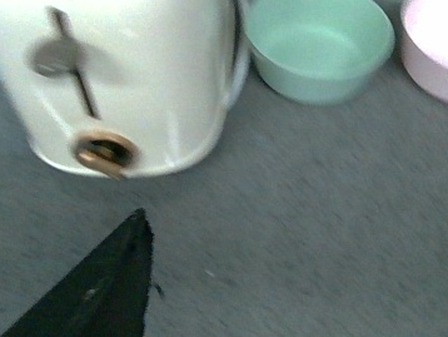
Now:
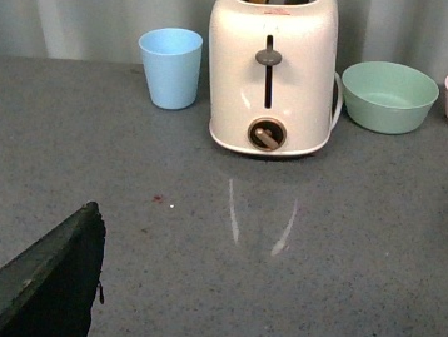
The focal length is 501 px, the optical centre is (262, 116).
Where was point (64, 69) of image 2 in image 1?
out of view
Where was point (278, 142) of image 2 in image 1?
[126, 161]
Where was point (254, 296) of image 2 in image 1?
out of view
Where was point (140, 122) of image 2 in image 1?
out of view
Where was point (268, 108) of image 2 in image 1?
[94, 119]
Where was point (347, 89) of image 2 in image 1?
[251, 42]
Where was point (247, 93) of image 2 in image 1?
[48, 99]
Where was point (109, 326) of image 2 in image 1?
out of view
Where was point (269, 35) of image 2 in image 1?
[57, 10]
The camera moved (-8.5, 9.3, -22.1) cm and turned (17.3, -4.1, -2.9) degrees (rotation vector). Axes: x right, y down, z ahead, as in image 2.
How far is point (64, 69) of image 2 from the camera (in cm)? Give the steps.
Same point in image 1: out of view, so can't triangulate
Depth by eye ≈ 74.8 cm
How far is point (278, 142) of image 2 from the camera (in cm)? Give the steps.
Same point in image 1: (126, 161)
Lens distortion: small
With the camera's turn undone = (126, 161) rotated by (-17.3, 4.1, 2.9) degrees = (149, 314)
Parallax in y = 314 − 142 = 172 px
Pixels from centre = 314 − 116 = 198 px
Depth = (focal length × move down − pixels from centre × move ahead) / parallax = (501 × 9.3 − 198 × (-22.1)) / 172 = (4659.3 − (-4375.8)) / 172 = 9035.1 / 172 = 52.5 cm
